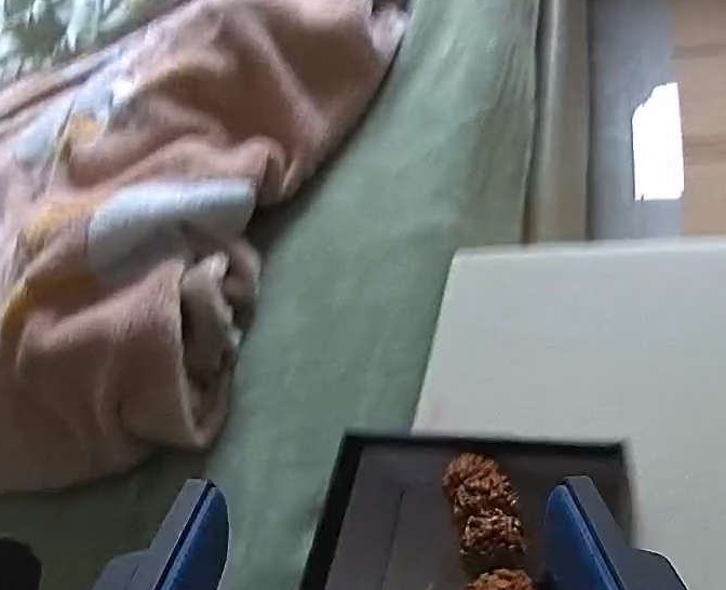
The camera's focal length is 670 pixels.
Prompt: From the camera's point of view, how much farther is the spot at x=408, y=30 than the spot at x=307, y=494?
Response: 20.7 cm

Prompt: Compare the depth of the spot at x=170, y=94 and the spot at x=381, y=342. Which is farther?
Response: The spot at x=170, y=94

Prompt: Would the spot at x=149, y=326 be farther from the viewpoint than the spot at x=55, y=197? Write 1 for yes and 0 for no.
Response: 0

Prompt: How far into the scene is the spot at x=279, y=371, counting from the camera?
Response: 36.2 cm

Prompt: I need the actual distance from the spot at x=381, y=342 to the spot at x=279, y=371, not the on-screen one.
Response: 6.0 cm

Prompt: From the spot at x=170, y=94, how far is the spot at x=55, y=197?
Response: 11.3 cm

